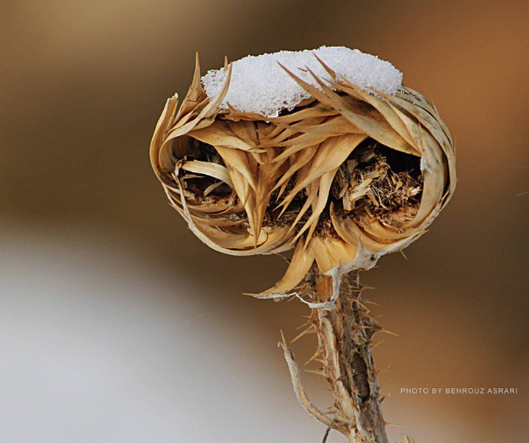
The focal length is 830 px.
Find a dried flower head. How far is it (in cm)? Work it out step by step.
Pixel: (307, 172)
Edge pixels: (153, 165), (455, 176)
Size in the image = sqrt((455 - 153)^2 + (176 - 165)^2) = 302 px
Actual size ≈ 5.0 cm
Depth = focal length * actual size / size in the image = 830 * 5.0 / 302 = 13.7 cm
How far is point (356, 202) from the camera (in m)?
0.142
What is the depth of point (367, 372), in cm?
14.4
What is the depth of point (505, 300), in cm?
17.5
